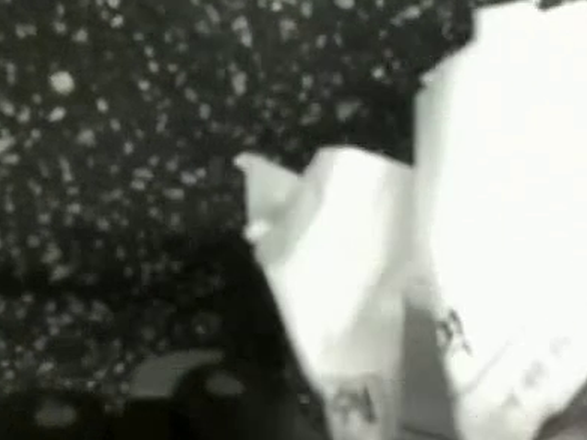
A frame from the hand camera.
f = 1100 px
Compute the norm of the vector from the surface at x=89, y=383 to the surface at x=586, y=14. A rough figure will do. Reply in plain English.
Taking depth into account, the surface at x=89, y=383 and the surface at x=586, y=14 are 100 mm apart.
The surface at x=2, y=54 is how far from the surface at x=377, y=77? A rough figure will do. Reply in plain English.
The surface at x=377, y=77 and the surface at x=2, y=54 are 55 mm apart.
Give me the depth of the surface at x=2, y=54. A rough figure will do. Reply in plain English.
Along the camera's viewing axis, the surface at x=2, y=54 is 149 mm out.
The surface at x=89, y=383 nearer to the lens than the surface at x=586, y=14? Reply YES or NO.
NO
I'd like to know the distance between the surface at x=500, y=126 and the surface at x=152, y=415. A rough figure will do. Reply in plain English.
The estimated distance from the surface at x=152, y=415 to the surface at x=500, y=126 is 59 mm.
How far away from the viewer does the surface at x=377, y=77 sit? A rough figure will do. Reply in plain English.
Seen from the camera, the surface at x=377, y=77 lies at a depth of 165 mm.
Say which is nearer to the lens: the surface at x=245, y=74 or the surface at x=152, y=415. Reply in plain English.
Between the surface at x=245, y=74 and the surface at x=152, y=415, the lens is nearest to the surface at x=152, y=415.
